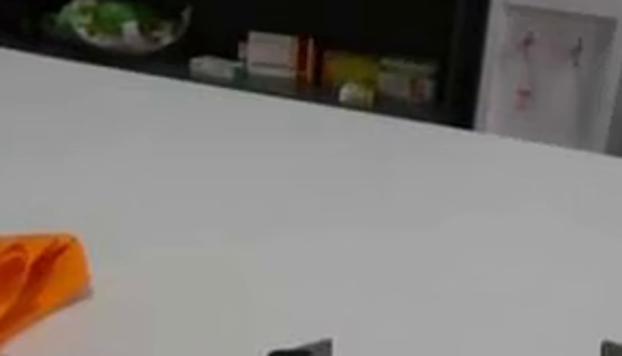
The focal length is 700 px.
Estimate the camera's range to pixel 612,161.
It's roughly 0.57 meters from the lens.
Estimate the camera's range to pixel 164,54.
It's roughly 2.09 meters from the lens.
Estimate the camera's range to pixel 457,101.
It's roughly 1.80 meters from the lens.
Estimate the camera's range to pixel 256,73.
It's roughly 1.95 meters from the lens.
